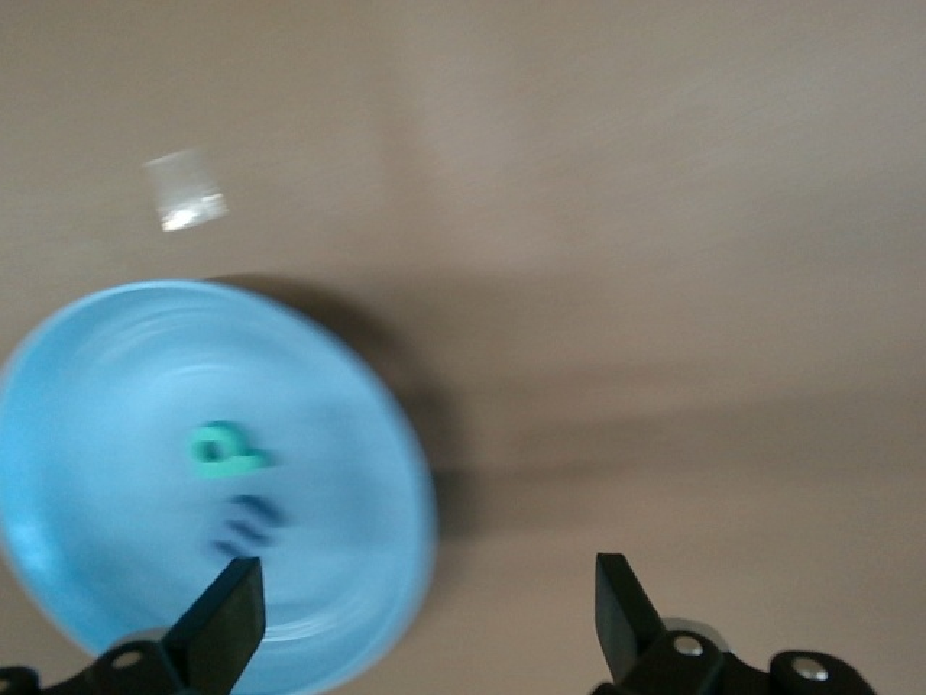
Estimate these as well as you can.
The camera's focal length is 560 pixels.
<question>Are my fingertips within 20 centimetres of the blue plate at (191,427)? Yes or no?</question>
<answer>yes</answer>
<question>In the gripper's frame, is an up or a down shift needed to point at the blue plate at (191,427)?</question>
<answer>up</answer>
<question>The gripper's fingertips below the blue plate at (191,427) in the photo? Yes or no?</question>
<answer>yes</answer>
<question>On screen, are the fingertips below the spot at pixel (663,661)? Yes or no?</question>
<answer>no</answer>
